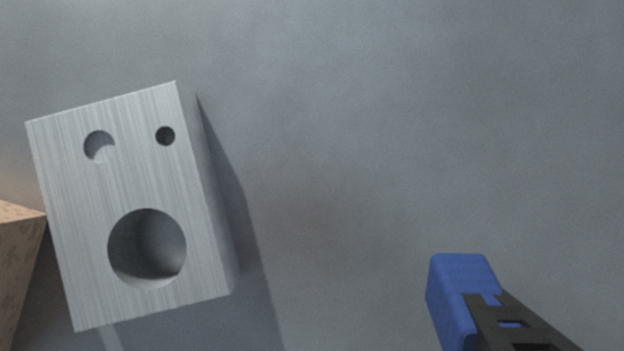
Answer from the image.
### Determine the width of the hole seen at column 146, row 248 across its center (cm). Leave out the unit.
3

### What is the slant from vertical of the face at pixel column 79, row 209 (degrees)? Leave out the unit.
90

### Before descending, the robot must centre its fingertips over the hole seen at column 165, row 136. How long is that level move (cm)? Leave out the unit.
5

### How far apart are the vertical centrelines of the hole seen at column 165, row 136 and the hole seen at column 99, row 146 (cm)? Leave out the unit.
3

